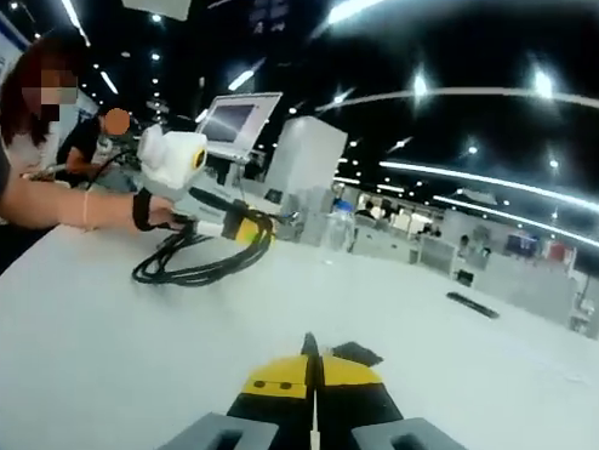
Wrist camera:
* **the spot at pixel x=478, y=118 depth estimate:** 2.9 meters
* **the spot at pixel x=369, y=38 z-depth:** 2.3 meters
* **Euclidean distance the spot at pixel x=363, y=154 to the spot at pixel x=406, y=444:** 5.6 meters
